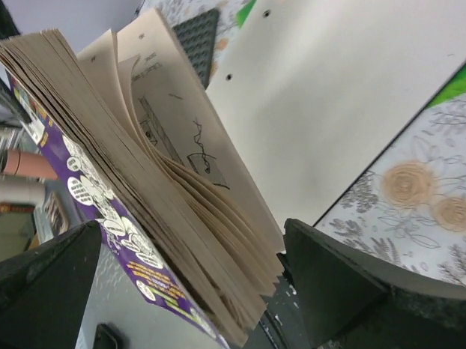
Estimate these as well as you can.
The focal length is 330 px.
<question>If a robot used the dark grey studded baseplate at pixel (196, 30)'s position as its estimate of where the thick tan book at pixel (119, 93) is, which way would that estimate be off in the image, left or right?</question>
<answer>right</answer>
<question>If they were exactly equal in size, which would fill more of the frame: the dark grey studded baseplate at pixel (196, 30) or the thick tan book at pixel (119, 93)?</question>
<answer>the thick tan book</answer>
<question>Hauling the dark grey studded baseplate at pixel (196, 30) over to the thick tan book at pixel (119, 93), which side of the dark grey studded baseplate at pixel (196, 30) is the leading side, left or right?</question>
<answer>left</answer>
<question>If the items were listed from top to bottom as they appear in the image, would the thick tan book at pixel (119, 93) come before the dark grey studded baseplate at pixel (196, 30)?</question>
<answer>no</answer>
<question>If a sensor reports each object's distance from the lens in meters, which reading would be lower, the dark grey studded baseplate at pixel (196, 30) or the thick tan book at pixel (119, 93)?</question>
<answer>the thick tan book</answer>
